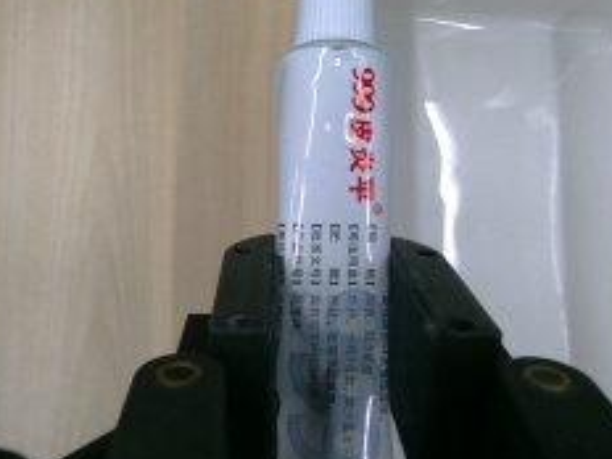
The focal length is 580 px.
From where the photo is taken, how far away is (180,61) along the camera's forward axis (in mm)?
275

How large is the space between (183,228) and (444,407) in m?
0.208

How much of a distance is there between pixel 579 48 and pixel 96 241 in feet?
0.843

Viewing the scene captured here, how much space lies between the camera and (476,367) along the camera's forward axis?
0.073 meters

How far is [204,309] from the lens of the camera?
0.863 feet

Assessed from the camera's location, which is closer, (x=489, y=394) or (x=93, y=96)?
(x=489, y=394)

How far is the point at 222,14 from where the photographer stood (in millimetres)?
280

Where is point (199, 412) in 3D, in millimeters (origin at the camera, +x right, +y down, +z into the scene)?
(-12, 20, 62)

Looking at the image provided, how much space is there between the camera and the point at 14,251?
25.6cm

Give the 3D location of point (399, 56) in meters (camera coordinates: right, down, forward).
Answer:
(0.046, -0.085, 0.287)

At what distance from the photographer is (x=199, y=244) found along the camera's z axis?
26.7 centimetres

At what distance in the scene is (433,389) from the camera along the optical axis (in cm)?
7.4

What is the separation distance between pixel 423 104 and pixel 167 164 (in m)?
0.127

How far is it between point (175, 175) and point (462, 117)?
5.62 inches

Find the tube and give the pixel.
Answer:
[333, 162]

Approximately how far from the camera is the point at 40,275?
10.08 inches

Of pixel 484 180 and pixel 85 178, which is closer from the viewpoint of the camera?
pixel 85 178

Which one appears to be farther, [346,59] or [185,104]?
[185,104]
